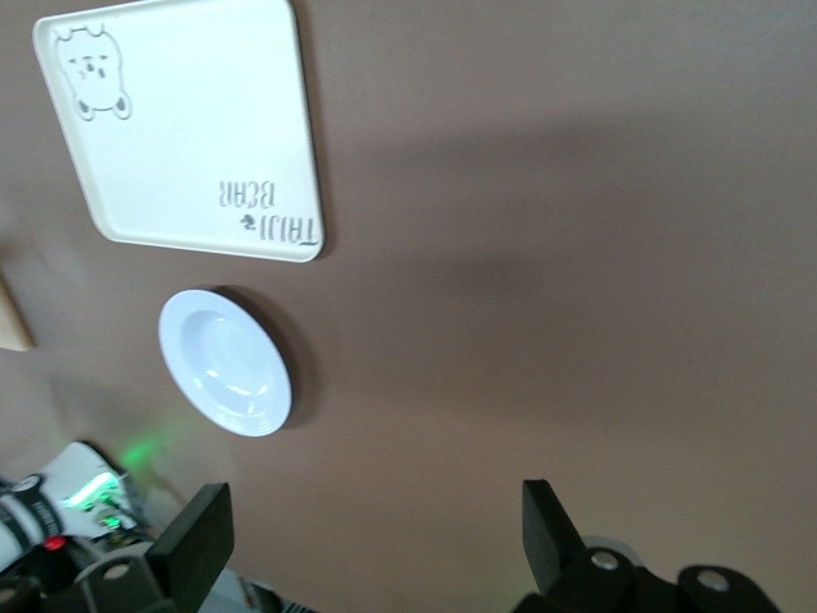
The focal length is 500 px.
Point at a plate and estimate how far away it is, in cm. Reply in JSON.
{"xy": [225, 363], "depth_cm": 68.3}
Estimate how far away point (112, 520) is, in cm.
98.4
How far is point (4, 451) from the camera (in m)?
1.272
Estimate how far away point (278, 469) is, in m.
0.745
